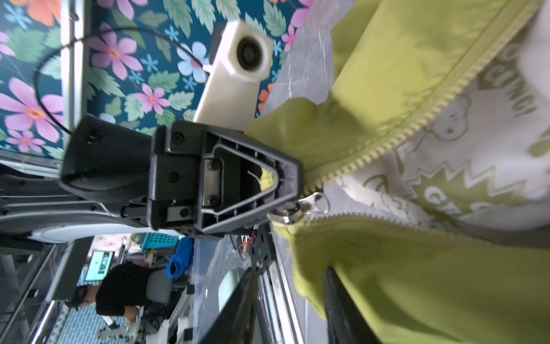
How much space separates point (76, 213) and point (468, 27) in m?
0.38

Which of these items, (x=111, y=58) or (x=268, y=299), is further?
(x=111, y=58)

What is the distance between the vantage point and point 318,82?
33.4cm

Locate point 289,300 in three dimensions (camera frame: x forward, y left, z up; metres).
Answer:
(0.279, -0.005, -0.183)

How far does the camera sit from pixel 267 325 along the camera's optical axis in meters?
0.30

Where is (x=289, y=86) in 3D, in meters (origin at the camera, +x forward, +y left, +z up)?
(0.421, -0.007, 0.163)

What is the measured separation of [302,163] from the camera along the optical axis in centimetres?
10.6

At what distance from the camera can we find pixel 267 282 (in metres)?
0.33

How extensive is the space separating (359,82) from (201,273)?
0.74 meters

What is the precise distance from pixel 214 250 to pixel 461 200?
24.18 inches

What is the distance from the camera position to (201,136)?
13.4 centimetres

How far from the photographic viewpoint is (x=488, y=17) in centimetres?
8.6

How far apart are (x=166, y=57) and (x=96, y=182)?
41.4 centimetres

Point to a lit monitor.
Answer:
(98, 267)

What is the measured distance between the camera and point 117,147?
0.16 metres

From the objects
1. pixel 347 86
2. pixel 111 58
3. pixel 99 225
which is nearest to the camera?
pixel 347 86

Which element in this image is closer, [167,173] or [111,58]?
[167,173]

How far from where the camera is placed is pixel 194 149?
0.435 feet
